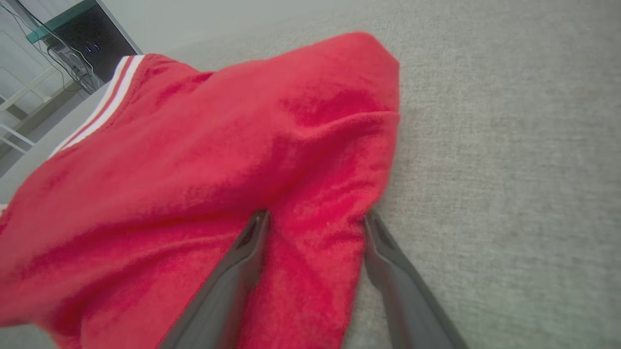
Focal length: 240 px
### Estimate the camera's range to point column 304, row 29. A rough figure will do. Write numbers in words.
Twenty-one centimetres.

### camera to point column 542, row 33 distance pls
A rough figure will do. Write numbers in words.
Eleven centimetres.

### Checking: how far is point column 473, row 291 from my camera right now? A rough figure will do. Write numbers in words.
Seven centimetres.

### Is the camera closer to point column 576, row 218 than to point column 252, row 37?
Yep.

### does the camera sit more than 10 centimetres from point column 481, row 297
Nope.

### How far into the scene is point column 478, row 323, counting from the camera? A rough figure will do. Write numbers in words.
Six centimetres.

